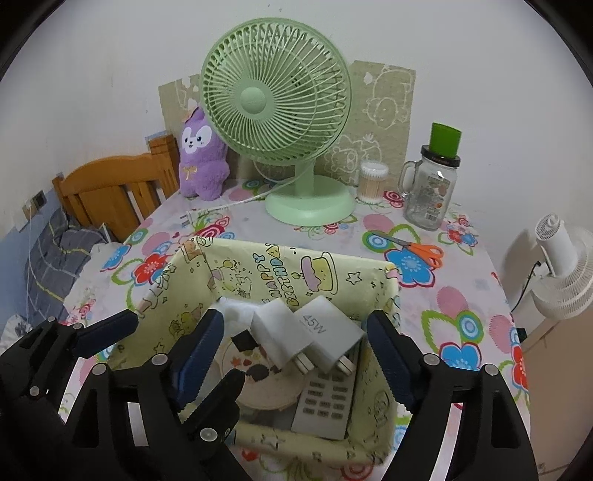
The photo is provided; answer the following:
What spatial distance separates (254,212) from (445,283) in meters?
0.34

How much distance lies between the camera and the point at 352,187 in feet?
1.55

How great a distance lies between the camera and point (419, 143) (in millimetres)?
390

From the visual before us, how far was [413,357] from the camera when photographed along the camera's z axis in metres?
0.07

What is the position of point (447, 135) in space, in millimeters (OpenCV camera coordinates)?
(230, -179, 254)

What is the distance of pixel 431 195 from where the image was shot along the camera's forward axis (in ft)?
1.05

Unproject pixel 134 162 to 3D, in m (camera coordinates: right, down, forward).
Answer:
(-0.468, -0.267, 0.506)

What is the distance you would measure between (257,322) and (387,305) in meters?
0.10

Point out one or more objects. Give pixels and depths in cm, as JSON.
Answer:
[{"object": "white remote", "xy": [326, 403], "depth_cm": 15.6}, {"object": "yellow cartoon-print box", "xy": [282, 266], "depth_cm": 20.2}, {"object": "round coaster", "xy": [259, 374], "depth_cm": 16.5}]

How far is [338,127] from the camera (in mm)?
241

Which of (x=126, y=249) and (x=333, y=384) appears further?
(x=126, y=249)

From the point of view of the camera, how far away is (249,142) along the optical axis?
27.3 centimetres

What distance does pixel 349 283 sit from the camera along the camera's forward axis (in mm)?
194

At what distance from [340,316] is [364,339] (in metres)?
0.03

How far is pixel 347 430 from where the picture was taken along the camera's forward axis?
0.452 ft

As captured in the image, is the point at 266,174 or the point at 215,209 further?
the point at 266,174

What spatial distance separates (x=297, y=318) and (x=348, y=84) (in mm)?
247
